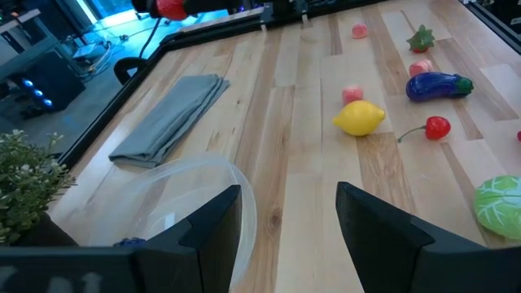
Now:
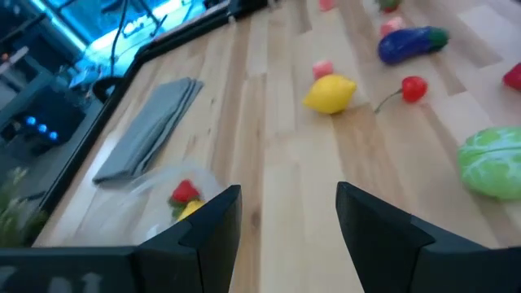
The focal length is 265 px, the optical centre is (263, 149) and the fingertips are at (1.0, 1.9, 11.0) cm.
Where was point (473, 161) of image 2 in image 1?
[490, 202]
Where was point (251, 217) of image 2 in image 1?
[271, 220]
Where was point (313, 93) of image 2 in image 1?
[344, 114]
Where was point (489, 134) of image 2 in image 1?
[507, 181]
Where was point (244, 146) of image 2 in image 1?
[268, 151]
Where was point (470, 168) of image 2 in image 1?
[486, 208]
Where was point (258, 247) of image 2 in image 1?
[277, 249]
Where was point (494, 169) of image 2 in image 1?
[508, 212]
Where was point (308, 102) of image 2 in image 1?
[337, 122]
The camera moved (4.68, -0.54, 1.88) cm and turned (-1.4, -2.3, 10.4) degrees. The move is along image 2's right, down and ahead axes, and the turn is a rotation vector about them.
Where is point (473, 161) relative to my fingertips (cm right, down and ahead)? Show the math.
In image 1: (490, 202)
Lens distortion: small
Without the rotation = (490, 202) rotated by (1.4, 2.3, -10.4) degrees = (514, 153)
Parallax in x = 514 - 473 = 41 px
Pixels from centre = 514 - 263 = 251 px
Depth = (focal length * move right - pixels from centre * move ahead) / parallax = (265 * 4.68 - 251 * 1.88) / 41 = (1240.2 - 471.88) / 41 = 768.32 / 41 = 18.7 cm
Right of the camera ~ 15.1 cm
Down from the camera ~ 0.9 cm
Offset = (right, down, depth) - fingertips = (15.1, 0.9, 18.7) - (1.0, 1.9, 11.0) = (14.1, -1.0, 7.7) cm
If I closed now, would that point be between the fingertips? no
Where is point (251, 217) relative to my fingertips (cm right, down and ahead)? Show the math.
In image 1: (271, 220)
Lens distortion: small
Without the rotation = (271, 220) rotated by (1.4, 2.3, -10.4) degrees = (294, 210)
Parallax in x = 294 - 251 = 43 px
Pixels from centre = 294 - 263 = 31 px
Depth = (focal length * move right - pixels from centre * move ahead) / parallax = (265 * 4.68 - 31 * 1.88) / 43 = (1240.2 - 58.28) / 43 = 1181.92 / 43 = 27.5 cm
Right of the camera = (x - centre x) * depth / focal length = (251 - 263) * 27.5 / 265 = -1.2 cm
Down from the camera = (y - centre y) * depth / focal length = (217 - 149) * 27.5 / 265 = 7.1 cm
Offset = (right, down, depth) - fingertips = (-1.2, 7.1, 27.5) - (1.0, 1.9, 11.0) = (-2.2, 5.2, 16.5) cm
If I closed now, would that point be between the fingertips? no
